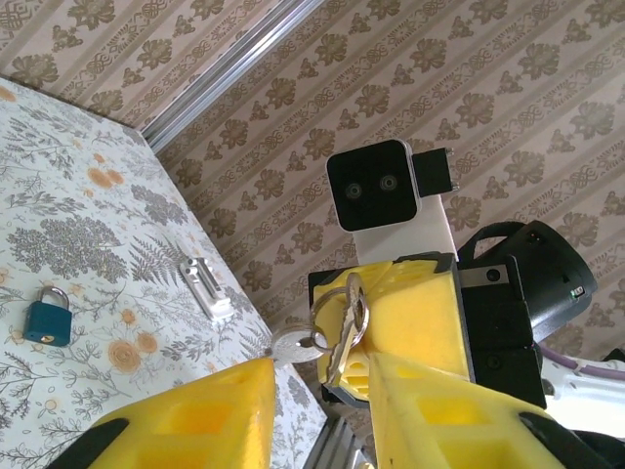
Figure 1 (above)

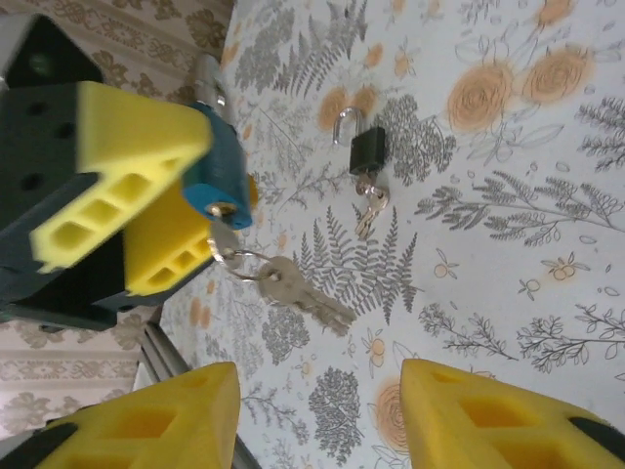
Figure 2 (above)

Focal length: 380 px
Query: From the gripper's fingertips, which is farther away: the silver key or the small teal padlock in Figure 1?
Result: small teal padlock
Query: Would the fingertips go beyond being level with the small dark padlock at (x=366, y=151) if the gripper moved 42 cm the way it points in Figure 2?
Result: Yes
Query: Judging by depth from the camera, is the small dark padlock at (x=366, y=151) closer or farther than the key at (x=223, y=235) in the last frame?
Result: farther
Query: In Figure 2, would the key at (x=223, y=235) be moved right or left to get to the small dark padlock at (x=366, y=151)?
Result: right
